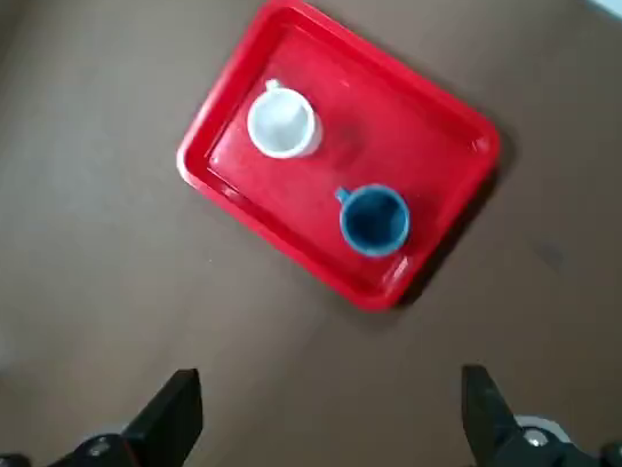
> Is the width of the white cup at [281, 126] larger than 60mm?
Yes.
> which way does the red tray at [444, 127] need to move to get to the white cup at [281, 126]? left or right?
Left.
